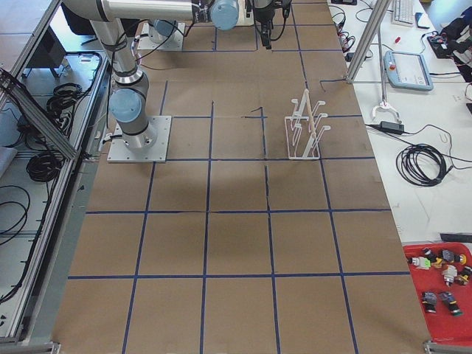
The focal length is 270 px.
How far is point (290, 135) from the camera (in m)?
1.24
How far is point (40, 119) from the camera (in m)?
1.63
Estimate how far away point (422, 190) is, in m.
1.17
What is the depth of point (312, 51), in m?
1.53
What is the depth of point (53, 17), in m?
1.73
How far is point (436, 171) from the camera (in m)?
1.23
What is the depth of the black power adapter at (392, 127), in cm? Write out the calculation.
Endpoints: (379, 126), (404, 128)
Physical span ≈ 11.6 cm
Span in pixels = √((404 - 379)² + (128 - 126)²) = 25 px
Distance from the camera = focal length × physical span / span in pixels = 270 × 11.6 / 25 = 125.3 cm
